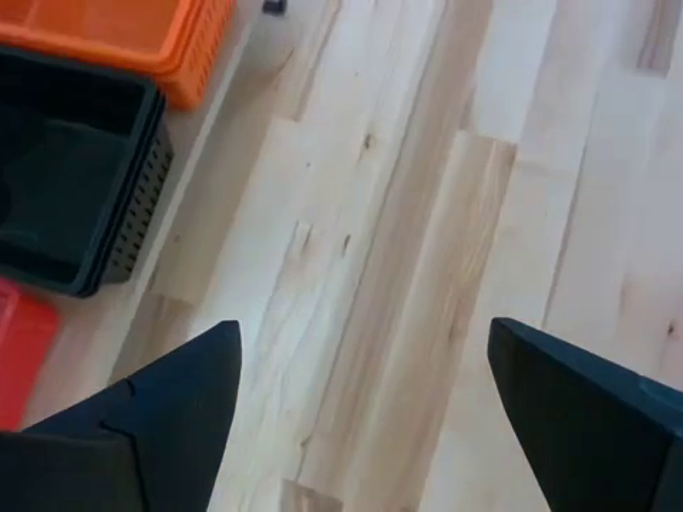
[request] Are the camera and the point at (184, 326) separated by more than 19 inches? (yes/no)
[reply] No
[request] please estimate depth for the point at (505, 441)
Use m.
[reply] About 0.288 meters
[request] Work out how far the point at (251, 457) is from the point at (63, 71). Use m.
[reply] About 0.250 meters
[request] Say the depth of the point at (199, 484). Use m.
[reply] About 0.079 meters
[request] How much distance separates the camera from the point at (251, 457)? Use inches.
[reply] About 11.5 inches
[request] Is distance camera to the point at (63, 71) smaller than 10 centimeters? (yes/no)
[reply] No
